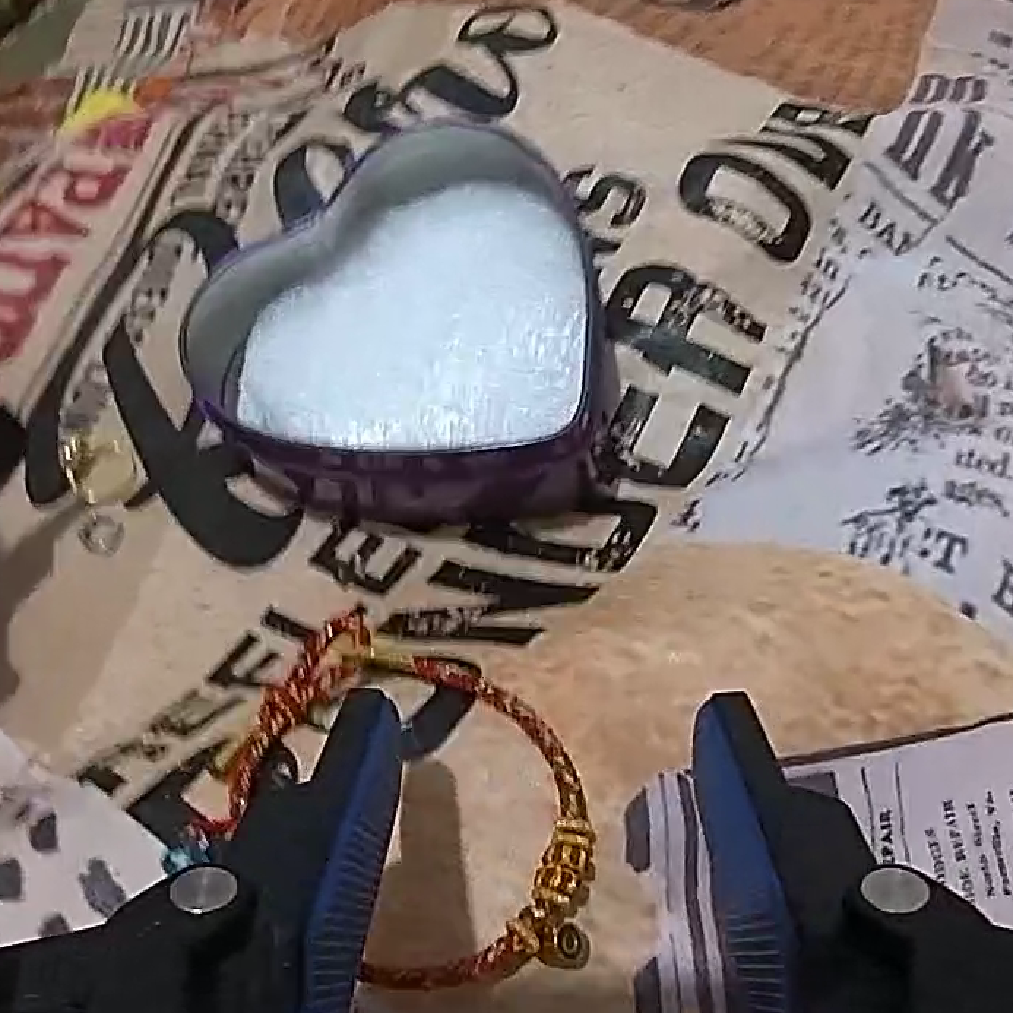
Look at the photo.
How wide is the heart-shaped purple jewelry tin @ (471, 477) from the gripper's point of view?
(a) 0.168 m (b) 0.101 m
(b)
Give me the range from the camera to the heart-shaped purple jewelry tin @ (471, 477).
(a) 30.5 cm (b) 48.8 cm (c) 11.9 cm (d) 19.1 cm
(d)
